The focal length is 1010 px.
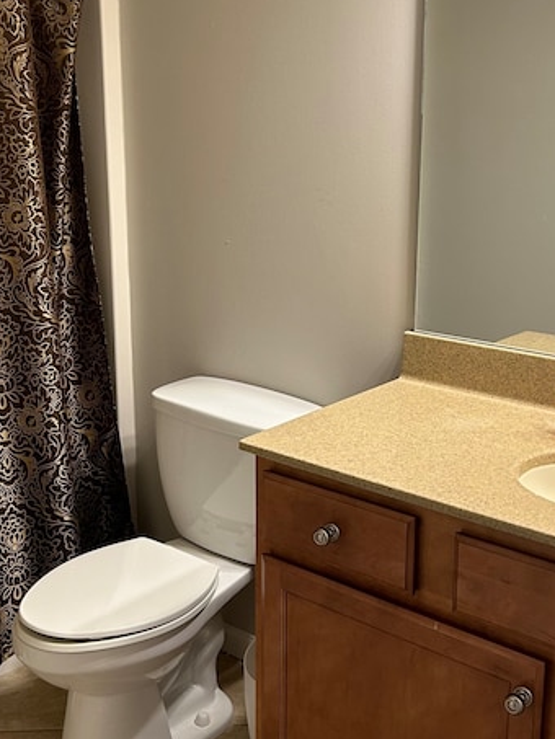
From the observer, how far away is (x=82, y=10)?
2559 millimetres

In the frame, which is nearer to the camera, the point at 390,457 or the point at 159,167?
the point at 390,457

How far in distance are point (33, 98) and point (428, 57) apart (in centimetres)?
100

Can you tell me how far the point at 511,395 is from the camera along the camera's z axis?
2058mm

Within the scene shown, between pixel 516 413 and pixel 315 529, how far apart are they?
1.62ft

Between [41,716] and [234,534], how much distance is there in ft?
2.20

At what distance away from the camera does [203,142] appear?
248 centimetres

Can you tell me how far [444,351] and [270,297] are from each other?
1.64 ft

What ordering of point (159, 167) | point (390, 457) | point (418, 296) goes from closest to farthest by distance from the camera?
point (390, 457) < point (418, 296) < point (159, 167)

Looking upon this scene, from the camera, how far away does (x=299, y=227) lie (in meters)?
2.34

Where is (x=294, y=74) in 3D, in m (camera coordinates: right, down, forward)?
(0.04, -0.66, 2.25)

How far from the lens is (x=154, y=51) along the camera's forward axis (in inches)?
99.7

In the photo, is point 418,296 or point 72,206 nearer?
point 418,296

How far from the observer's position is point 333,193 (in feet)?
7.42

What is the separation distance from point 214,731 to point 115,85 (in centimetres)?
164

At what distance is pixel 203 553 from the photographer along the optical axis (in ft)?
8.29

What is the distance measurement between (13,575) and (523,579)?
1513 mm

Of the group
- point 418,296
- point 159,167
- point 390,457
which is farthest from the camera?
point 159,167

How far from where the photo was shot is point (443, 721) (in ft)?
5.46

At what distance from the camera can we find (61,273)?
8.59 ft

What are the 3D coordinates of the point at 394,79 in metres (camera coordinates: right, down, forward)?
(0.24, -0.61, 2.10)

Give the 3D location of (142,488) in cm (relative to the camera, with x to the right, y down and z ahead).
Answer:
(-39, 34, 292)

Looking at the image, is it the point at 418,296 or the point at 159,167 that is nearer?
the point at 418,296
